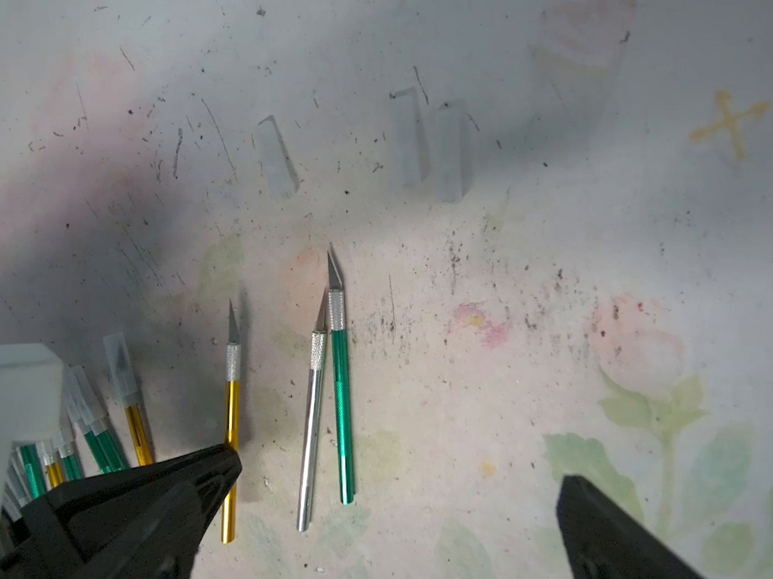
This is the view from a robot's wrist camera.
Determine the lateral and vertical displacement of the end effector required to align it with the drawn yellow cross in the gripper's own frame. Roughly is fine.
right 153 mm, then up 79 mm
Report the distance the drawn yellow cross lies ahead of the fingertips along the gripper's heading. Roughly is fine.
~100 mm
